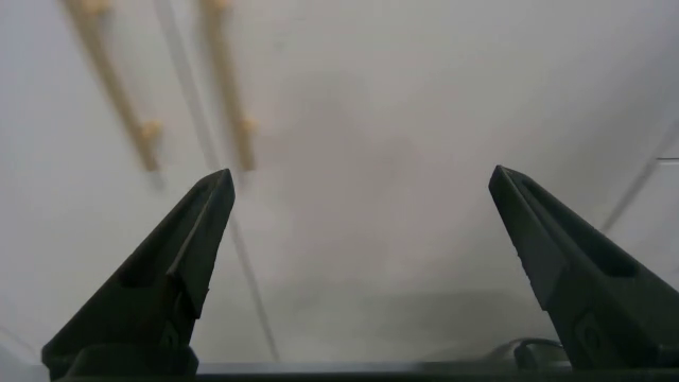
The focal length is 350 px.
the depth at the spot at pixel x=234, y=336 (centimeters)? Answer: Approximately 52.5 cm.
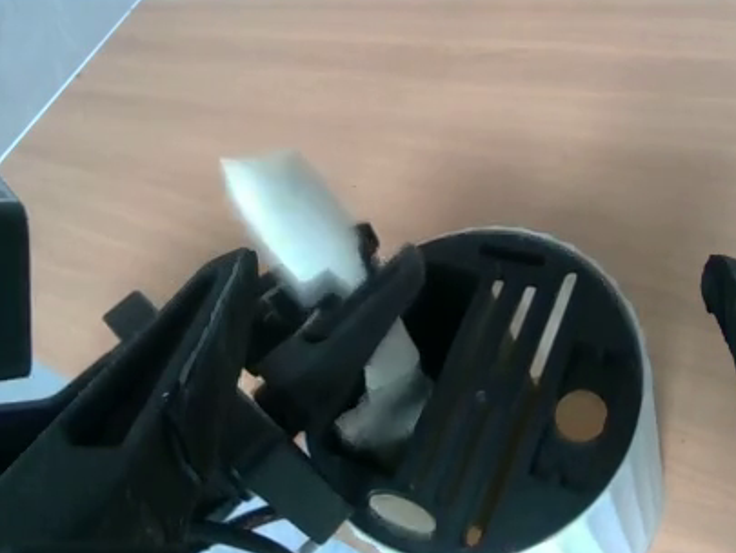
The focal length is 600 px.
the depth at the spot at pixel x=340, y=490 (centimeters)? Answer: Approximately 24.6 cm.
